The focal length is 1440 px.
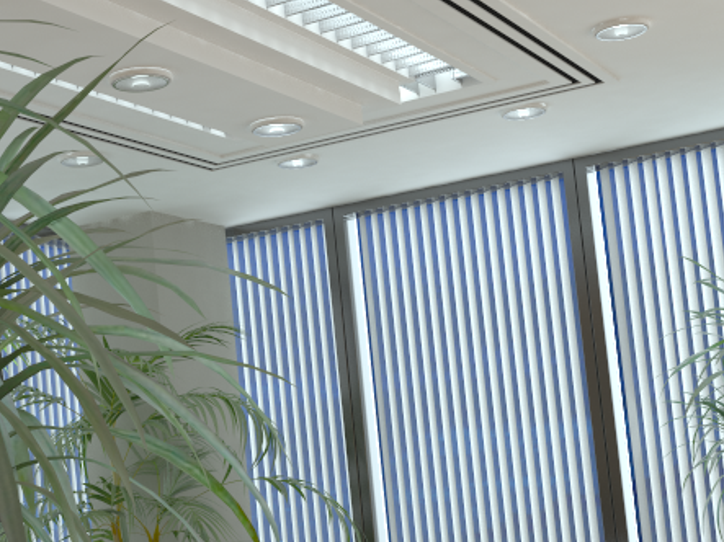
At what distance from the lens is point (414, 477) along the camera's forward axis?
27.6ft

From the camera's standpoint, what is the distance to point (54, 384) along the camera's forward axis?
8513 millimetres

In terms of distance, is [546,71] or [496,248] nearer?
[546,71]

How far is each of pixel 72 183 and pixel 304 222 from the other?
1.80 meters

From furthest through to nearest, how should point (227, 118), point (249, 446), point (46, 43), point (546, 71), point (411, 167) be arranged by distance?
point (249, 446) > point (411, 167) > point (546, 71) > point (227, 118) > point (46, 43)

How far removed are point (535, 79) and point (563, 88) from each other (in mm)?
212

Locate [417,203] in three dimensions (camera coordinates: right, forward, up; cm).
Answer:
(33, 854, 40)

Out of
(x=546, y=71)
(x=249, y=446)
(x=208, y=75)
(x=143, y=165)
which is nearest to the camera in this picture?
(x=208, y=75)

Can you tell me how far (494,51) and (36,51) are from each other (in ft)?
6.52

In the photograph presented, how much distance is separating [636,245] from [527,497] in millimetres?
1540

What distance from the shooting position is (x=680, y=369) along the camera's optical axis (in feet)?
25.6

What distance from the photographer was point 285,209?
28.4 ft

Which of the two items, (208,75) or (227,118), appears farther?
(227,118)

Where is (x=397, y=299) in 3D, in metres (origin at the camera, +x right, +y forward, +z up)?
(0.21, 8.55, -0.17)

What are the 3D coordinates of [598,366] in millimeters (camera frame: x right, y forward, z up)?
(1289, 7866, -524)

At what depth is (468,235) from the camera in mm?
8381

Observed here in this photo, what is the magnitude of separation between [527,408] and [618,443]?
0.58 m

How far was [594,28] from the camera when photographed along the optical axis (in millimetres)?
5705

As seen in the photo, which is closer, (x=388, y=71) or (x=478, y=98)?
(x=388, y=71)

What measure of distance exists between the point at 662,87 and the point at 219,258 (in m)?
3.21

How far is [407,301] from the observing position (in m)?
8.54

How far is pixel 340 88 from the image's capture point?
5813 mm

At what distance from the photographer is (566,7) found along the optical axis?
213 inches
